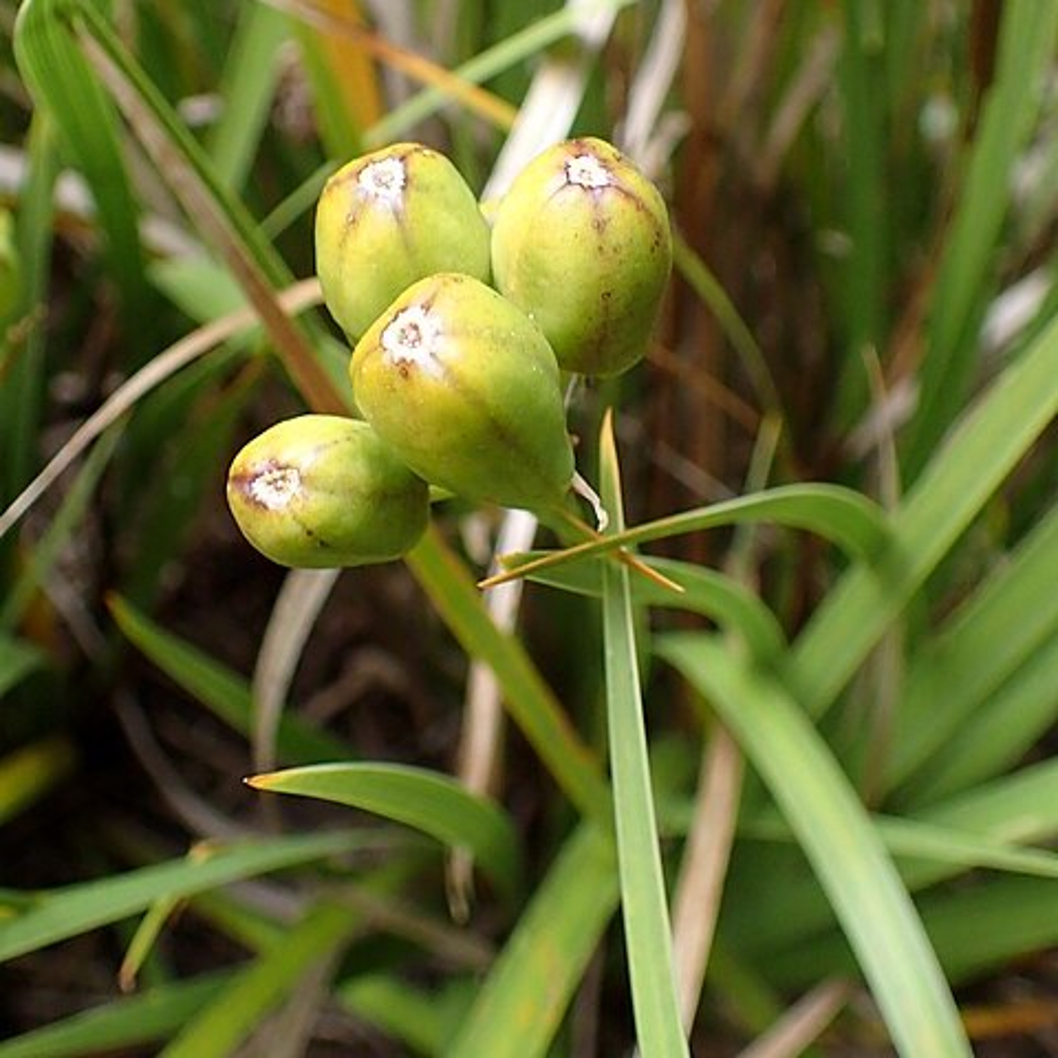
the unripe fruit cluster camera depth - 7.6 centimeters.
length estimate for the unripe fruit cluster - 1.7 centimeters.
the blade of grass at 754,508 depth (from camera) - 9.5 centimeters.
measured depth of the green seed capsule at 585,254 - 8.0 centimeters.
